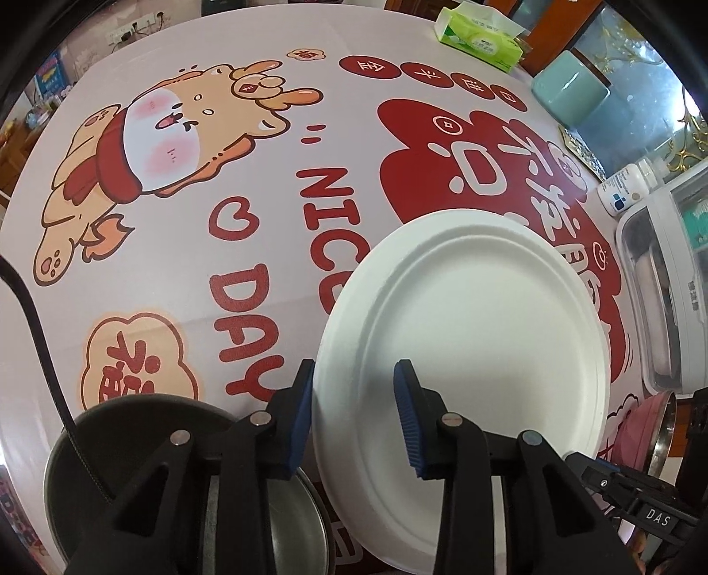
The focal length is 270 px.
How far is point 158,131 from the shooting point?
145 millimetres

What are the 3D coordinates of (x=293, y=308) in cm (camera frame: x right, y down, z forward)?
(-3.0, 0.4, 13.5)

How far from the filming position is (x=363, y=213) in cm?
15.5

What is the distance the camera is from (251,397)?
12.1cm

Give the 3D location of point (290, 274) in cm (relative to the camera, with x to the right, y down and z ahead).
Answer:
(-3.2, -1.4, 13.9)

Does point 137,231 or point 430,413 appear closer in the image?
point 430,413

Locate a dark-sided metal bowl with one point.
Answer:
[132, 424]

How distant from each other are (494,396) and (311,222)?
0.480ft

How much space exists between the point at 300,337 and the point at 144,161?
0.175m

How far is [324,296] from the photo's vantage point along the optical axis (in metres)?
0.140

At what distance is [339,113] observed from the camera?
0.174 metres

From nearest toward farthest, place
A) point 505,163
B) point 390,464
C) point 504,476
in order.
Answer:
point 504,476 → point 390,464 → point 505,163

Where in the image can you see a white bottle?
(628, 186)

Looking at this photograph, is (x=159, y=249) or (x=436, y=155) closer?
(x=159, y=249)

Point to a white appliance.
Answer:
(672, 274)

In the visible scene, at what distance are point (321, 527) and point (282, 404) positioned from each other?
0.247 ft

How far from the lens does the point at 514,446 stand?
0.065 m

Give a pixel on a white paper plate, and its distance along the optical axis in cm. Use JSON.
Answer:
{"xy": [468, 335], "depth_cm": 14.2}

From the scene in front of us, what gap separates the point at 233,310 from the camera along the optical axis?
0.129m

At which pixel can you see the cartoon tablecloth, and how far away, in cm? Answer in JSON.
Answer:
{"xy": [176, 274], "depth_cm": 12.7}

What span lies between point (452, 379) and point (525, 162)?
0.229 metres

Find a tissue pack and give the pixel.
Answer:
(482, 35)

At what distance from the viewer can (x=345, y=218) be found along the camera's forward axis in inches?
6.00
